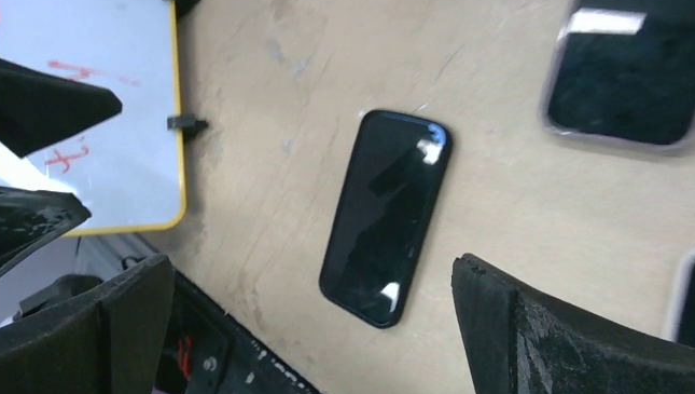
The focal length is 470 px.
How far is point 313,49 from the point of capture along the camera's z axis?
0.41 meters

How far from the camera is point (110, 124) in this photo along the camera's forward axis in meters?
0.48

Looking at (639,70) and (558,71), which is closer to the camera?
(639,70)

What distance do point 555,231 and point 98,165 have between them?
1.395 feet

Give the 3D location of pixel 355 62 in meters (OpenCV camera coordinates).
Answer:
(0.005, -0.107, 0.377)

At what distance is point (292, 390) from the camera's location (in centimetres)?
39.8

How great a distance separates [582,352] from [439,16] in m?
0.29

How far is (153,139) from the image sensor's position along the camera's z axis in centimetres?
48.6

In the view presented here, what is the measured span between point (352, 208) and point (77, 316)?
0.908 ft

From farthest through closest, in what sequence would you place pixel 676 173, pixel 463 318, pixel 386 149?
pixel 386 149
pixel 676 173
pixel 463 318

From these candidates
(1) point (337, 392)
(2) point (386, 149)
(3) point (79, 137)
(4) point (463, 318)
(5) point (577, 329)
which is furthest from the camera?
(3) point (79, 137)

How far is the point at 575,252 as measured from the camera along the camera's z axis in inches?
10.58

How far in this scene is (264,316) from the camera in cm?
42.8

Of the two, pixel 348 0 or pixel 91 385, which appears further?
pixel 348 0

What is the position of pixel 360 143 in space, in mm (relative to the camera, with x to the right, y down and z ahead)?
(9, -40, 355)

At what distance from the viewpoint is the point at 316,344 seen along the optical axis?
38.7cm

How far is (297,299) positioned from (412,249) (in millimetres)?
127

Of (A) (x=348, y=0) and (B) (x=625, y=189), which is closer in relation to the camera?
(B) (x=625, y=189)

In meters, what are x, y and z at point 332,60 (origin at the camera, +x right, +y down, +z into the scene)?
(-0.013, -0.112, 0.392)

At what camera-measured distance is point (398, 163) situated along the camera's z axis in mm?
335

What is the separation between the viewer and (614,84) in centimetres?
25.4

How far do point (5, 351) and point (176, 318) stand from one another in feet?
1.48

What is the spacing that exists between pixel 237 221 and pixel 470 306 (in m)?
0.35
